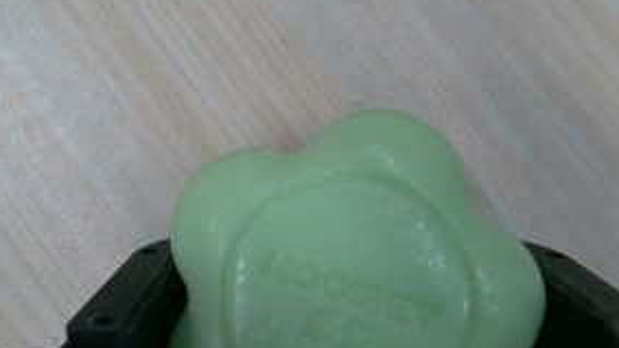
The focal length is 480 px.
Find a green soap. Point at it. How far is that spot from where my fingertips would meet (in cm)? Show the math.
Where the fingertips would meet: pixel (334, 259), depth ≈ 11.2 cm
Green soap: pixel (366, 296), depth ≈ 6.9 cm
Forward = object depth - fingertip depth = 6.9 - 11.2 = -4.3 cm
Right of the fingertips ≈ 0.1 cm
Down from the fingertips ≈ 0.3 cm
Straight-line distance = sqrt(forward^2 + right^2 + down^2) = sqrt((-4.3)^2 + 0.1^2 + 0.3^2) = 4.3 cm
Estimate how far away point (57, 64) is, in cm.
10.7
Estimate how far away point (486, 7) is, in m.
0.107
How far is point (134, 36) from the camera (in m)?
0.107
